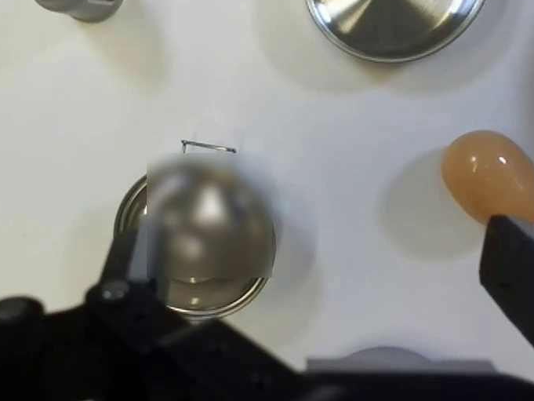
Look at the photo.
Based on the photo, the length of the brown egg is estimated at 6.0 cm.
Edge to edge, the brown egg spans 4.3 cm.
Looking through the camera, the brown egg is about 30.7 cm away.
